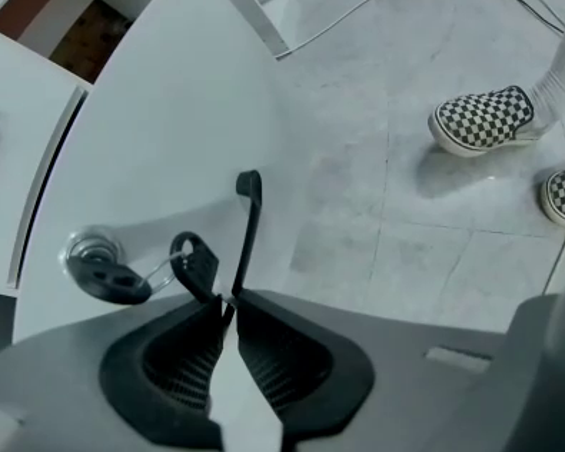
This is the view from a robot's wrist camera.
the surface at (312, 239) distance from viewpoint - 48.3 centimetres
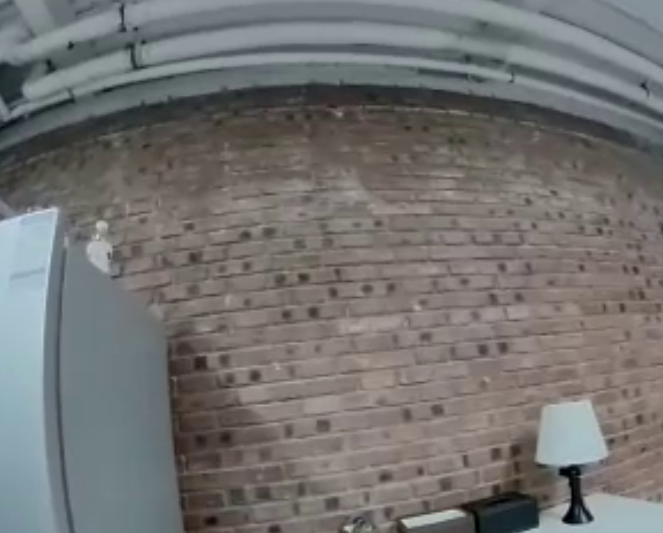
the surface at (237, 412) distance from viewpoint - 93.0 centimetres
